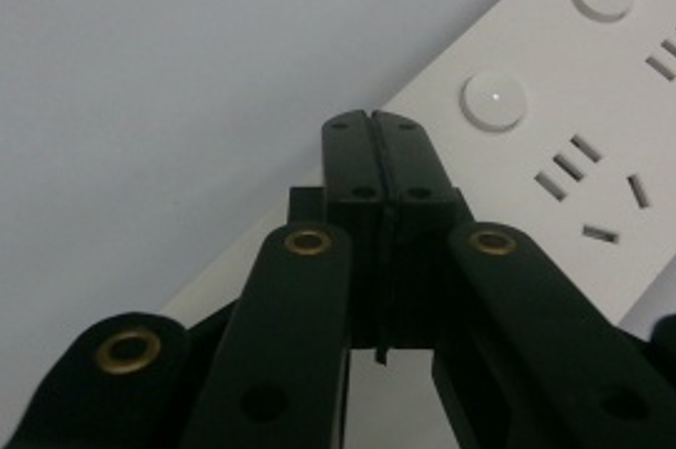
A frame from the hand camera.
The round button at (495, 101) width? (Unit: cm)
1.5 centimeters
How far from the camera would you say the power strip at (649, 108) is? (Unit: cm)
12.3 centimeters
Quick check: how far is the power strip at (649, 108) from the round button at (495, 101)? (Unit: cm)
3.6 centimeters
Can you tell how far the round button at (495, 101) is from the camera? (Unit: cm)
12.1 centimeters
